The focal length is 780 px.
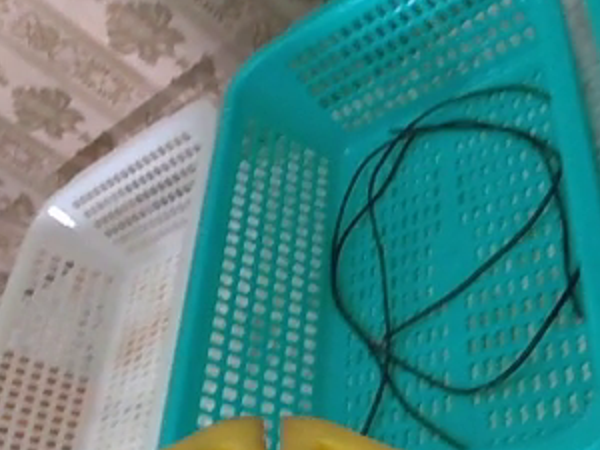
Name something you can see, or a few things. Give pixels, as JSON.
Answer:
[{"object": "black cable", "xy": [457, 265]}]

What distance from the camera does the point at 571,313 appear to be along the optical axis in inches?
16.76

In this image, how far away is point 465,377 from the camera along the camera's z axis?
0.45 m

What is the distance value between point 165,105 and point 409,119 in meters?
0.24

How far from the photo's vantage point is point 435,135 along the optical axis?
1.861 ft

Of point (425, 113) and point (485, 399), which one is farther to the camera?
point (425, 113)

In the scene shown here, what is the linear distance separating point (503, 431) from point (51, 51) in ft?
1.57

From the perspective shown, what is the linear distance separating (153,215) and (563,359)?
1.378 ft

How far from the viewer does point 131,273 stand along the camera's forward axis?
76.5cm

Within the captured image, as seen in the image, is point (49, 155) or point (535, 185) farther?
point (49, 155)

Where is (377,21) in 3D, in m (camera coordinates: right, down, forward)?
(0.055, -0.145, 0.549)

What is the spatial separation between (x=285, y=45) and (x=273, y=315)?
0.658ft

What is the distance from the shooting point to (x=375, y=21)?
1.803 ft

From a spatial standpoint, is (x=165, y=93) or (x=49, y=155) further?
(x=49, y=155)

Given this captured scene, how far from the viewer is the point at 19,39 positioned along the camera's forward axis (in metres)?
0.65

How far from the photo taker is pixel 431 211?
53.4cm

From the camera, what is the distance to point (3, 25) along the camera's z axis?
0.64m

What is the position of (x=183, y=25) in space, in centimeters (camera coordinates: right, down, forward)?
(-9.8, -16.8, 64.1)
